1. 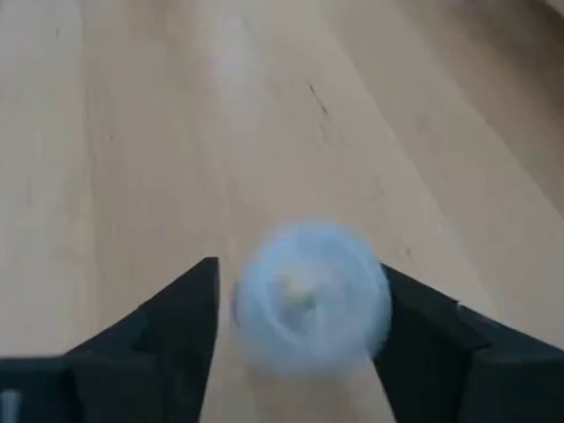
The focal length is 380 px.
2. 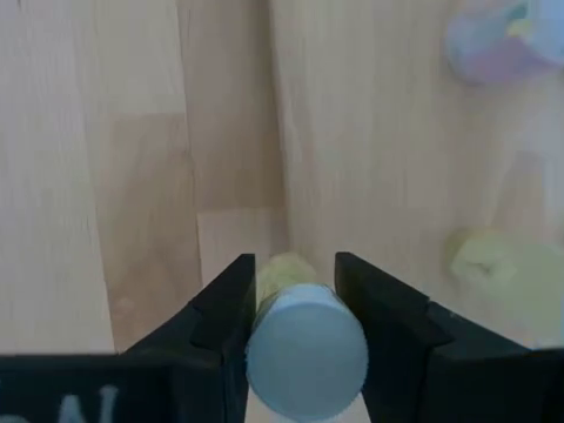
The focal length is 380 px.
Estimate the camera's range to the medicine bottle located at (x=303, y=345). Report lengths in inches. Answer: About 3.0 in.
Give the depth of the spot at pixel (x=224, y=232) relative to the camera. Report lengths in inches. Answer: About 7.4 in.
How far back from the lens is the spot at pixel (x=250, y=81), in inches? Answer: About 7.1 in.
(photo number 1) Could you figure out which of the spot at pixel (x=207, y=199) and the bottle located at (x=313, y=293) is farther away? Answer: The spot at pixel (x=207, y=199).
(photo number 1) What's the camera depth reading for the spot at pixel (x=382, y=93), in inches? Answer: About 7.9 in.
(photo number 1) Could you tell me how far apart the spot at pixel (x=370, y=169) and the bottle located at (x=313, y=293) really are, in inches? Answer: About 3.9 in.
